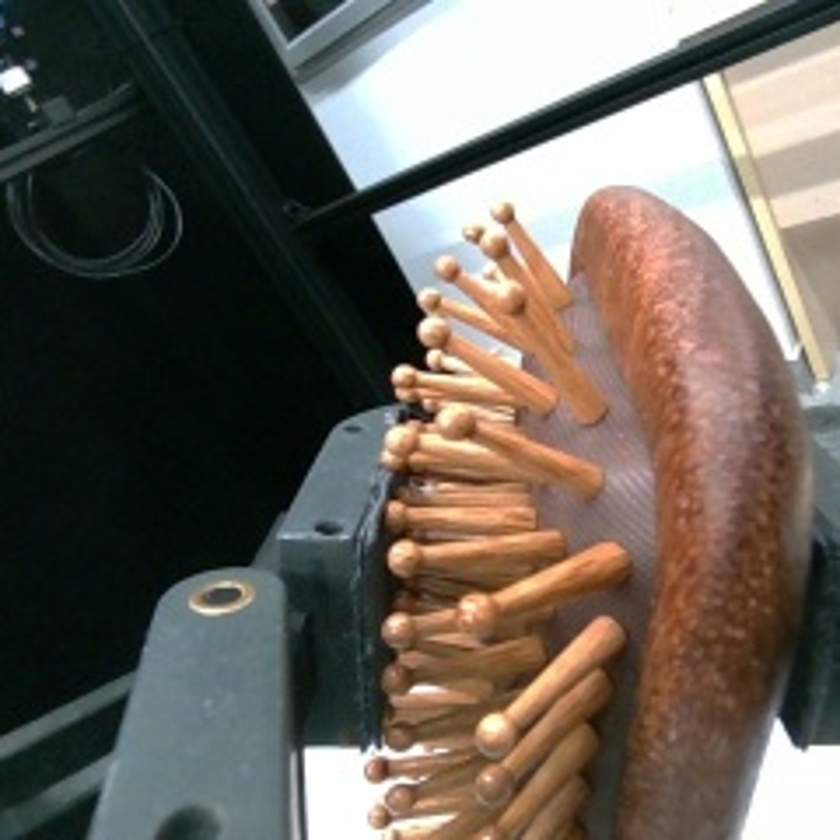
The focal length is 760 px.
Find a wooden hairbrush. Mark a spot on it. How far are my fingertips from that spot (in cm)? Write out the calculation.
Where the fingertips would meet: pixel (552, 463), depth ~ 11.2 cm
Wooden hairbrush: pixel (600, 505), depth ~ 9.0 cm
Ahead = object depth - fingertip depth = 9.0 - 11.2 = -2.2 cm
Right of the fingertips ~ 0.4 cm
Down from the fingertips ~ 0.4 cm
Distance = sqrt(ahead**2 + right**2 + down**2) = sqrt((-2.2)**2 + 0.4**2 + 0.4**2) = 2.3 cm
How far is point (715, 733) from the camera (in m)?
0.07
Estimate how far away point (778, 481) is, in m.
0.07
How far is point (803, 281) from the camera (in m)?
1.36
